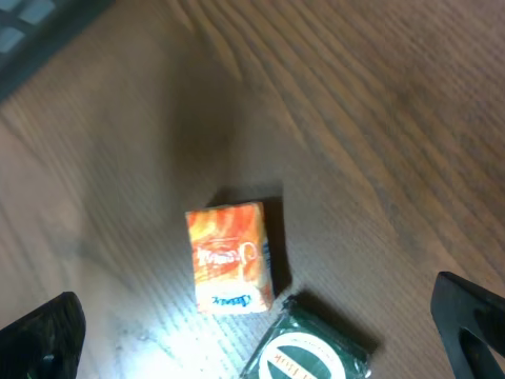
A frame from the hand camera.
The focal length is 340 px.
- Q: in the end effector's frame, how should the end effector translate to align with the teal packet seen at (305, 351)?
- right by 37 millimetres and down by 117 millimetres
- By how much should the gripper move forward to bring its tips level with the teal packet seen at (305, 351)?
- 85 millimetres
